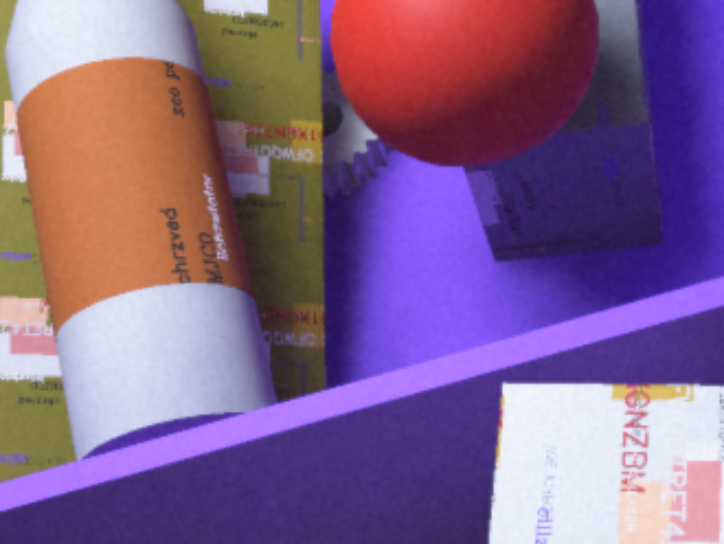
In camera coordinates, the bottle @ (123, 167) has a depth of 46.7 centimetres.
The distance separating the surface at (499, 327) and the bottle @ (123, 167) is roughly 16.7 centimetres.
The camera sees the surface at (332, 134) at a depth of 60.7 centimetres.
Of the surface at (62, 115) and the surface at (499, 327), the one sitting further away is the surface at (499, 327).
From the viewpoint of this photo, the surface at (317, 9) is 57.6 centimetres away.
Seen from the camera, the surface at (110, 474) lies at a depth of 39.1 centimetres.
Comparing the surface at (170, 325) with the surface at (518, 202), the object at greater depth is the surface at (518, 202).
